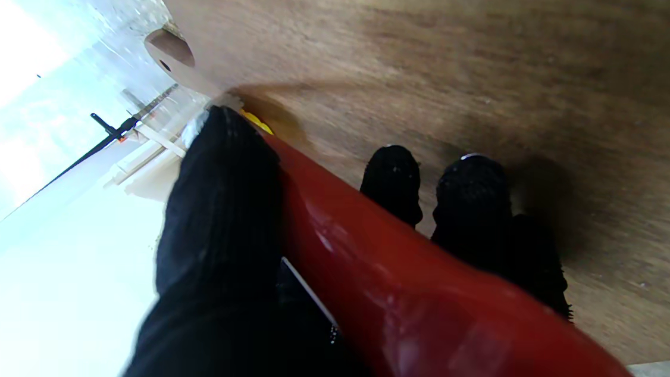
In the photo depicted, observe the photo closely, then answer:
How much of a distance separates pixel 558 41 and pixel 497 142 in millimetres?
34

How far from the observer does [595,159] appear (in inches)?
2.97

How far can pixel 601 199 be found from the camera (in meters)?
0.08

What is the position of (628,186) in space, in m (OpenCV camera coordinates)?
(0.071, 0.000, 0.075)

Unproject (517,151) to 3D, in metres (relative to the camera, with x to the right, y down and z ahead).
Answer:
(0.051, -0.010, 0.089)

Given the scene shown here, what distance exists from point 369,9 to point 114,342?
2.322 ft

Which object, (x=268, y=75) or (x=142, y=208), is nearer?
(x=268, y=75)

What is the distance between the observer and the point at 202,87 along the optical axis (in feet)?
0.73

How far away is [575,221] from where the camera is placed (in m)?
0.10

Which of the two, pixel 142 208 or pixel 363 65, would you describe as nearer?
pixel 363 65

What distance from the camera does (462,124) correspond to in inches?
3.77

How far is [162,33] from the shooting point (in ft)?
0.72

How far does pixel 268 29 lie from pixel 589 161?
0.11 m

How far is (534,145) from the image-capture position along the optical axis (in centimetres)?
8.4

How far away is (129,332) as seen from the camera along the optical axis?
0.58m

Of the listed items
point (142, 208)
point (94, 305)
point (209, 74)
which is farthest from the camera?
point (142, 208)

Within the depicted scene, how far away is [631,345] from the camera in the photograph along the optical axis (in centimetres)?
12.7

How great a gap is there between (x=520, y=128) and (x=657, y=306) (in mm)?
81

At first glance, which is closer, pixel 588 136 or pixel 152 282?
pixel 588 136

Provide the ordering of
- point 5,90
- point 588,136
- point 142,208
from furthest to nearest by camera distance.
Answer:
point 5,90, point 142,208, point 588,136

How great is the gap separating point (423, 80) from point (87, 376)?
72.5cm

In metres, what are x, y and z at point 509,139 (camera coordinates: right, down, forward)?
(0.048, -0.014, 0.088)
